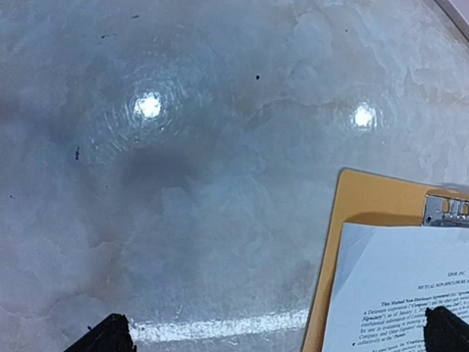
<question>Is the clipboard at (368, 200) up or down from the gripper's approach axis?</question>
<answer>It's down.</answer>
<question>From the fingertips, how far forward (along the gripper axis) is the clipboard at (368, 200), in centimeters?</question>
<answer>It's 10.6 cm.</answer>
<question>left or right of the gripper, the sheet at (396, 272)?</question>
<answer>The sheet at (396, 272)? right.</answer>
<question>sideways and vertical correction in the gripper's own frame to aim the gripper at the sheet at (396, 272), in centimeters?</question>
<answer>The gripper should go 7.7 cm right and 6.4 cm down.</answer>
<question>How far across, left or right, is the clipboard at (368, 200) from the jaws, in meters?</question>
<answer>Close to 0.056 m right.</answer>
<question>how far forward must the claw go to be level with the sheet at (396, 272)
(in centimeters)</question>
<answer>Looks like 8.8 cm.</answer>
